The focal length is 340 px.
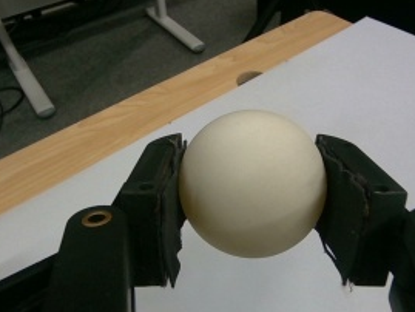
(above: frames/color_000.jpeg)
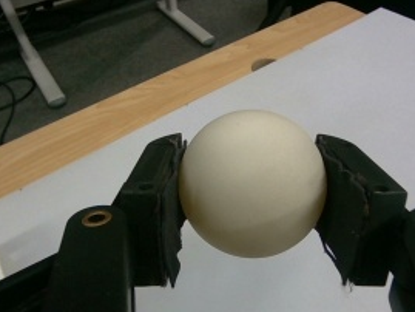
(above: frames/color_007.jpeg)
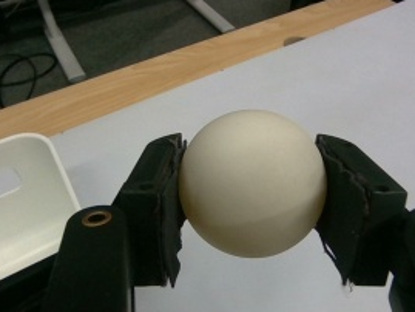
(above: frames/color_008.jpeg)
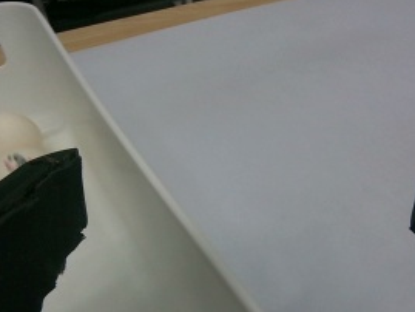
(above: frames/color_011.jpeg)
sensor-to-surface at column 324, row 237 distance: 0.212 meters
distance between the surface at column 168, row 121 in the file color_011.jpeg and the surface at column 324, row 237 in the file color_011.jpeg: 0.155 meters
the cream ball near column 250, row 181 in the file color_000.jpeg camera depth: 0.083 meters
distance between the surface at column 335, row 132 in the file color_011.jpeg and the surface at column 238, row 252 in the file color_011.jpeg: 0.146 meters
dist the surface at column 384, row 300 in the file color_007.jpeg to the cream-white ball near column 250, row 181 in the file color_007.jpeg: 0.235 meters
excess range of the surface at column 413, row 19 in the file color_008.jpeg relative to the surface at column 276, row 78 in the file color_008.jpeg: 0.099 meters
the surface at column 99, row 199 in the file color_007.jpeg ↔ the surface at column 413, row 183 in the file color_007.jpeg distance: 0.305 meters
